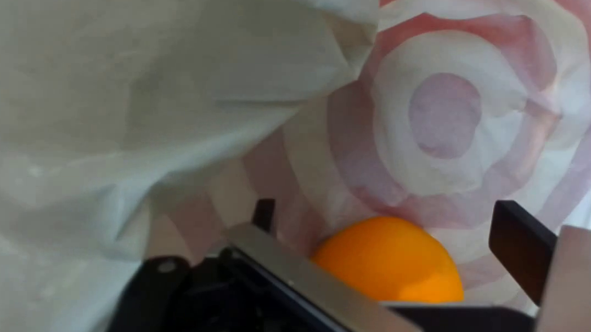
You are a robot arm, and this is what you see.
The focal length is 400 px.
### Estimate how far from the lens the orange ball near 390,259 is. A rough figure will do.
about 19 cm

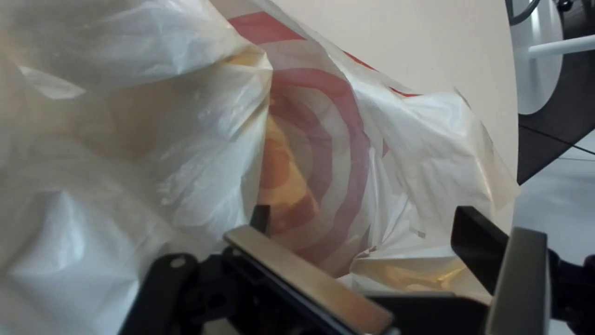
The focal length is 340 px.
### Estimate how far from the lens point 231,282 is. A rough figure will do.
about 11 cm

